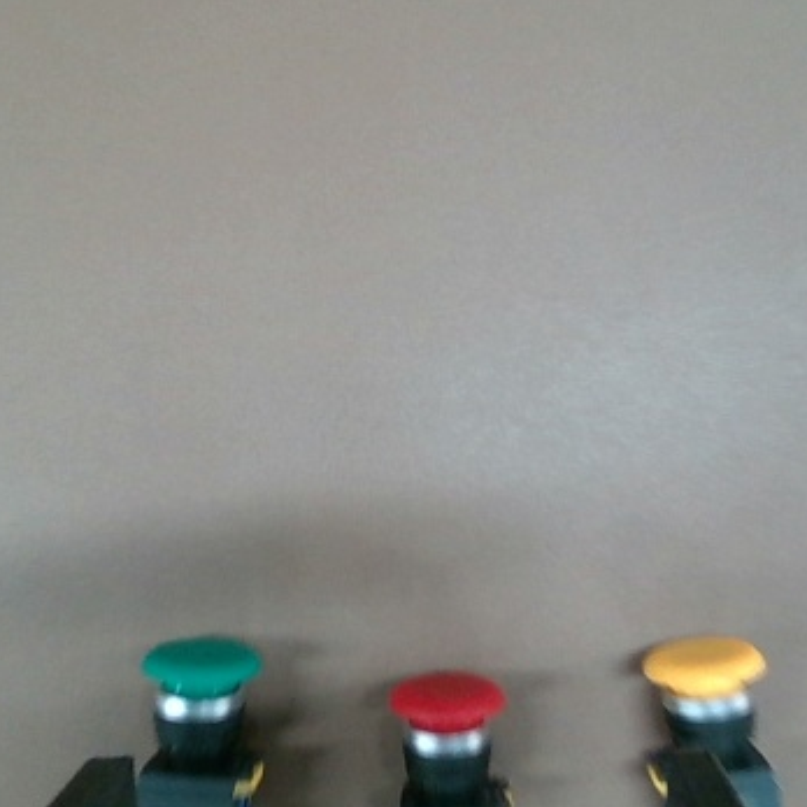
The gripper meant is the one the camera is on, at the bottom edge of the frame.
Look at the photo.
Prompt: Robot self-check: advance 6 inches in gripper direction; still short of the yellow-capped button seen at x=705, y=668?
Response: no

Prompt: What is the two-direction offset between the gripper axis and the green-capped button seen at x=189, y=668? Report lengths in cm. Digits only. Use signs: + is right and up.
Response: -7.5, -2.7

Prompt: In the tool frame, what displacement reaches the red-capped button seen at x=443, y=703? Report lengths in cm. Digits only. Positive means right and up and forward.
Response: 0.6, -4.0, 12.4

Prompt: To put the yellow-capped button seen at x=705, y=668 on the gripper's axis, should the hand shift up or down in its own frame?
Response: down

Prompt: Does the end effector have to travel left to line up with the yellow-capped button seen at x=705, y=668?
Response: no

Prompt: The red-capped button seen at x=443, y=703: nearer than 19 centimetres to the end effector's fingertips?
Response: yes

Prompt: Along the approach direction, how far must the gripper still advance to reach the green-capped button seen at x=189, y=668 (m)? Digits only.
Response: 0.122

